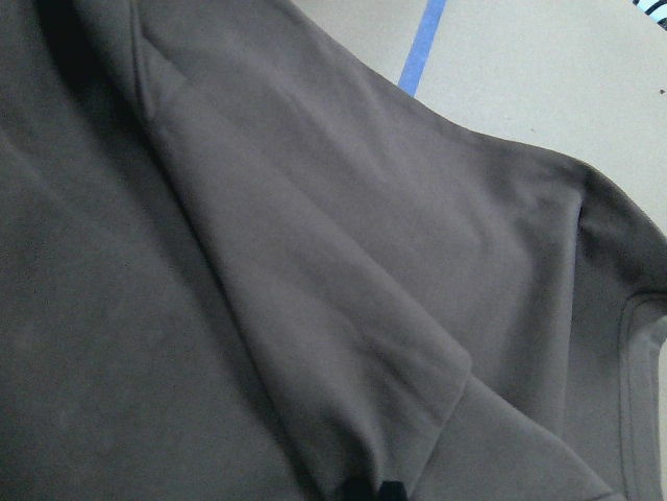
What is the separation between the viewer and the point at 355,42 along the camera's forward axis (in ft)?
0.780

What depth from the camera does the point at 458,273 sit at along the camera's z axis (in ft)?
0.692

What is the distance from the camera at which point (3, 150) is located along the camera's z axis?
14.0 centimetres

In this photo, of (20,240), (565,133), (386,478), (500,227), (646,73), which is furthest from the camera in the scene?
(646,73)

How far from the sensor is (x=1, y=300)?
12.7 centimetres

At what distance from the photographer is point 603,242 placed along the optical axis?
234 mm

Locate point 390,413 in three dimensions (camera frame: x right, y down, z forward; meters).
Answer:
(0.019, 0.056, 0.164)

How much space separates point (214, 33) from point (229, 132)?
0.050 m

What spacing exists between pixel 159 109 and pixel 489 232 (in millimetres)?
150

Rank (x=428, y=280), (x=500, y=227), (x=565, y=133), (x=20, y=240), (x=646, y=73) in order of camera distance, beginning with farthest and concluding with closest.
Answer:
(x=646, y=73)
(x=565, y=133)
(x=500, y=227)
(x=428, y=280)
(x=20, y=240)

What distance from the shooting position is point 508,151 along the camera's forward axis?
0.243m

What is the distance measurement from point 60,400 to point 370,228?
124 mm

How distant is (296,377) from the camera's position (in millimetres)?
153

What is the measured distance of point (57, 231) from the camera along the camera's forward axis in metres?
0.140

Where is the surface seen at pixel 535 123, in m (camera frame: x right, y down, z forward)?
(0.116, -0.072, 0.278)

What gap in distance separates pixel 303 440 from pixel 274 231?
0.069 m

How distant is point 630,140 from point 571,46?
0.074 m

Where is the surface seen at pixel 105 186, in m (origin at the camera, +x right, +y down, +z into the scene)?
(-0.073, -0.020, 0.153)

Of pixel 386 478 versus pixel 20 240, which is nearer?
pixel 20 240

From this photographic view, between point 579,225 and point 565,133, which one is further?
point 565,133

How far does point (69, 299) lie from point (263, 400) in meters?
0.064

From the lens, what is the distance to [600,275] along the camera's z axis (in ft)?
0.785

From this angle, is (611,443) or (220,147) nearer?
(220,147)
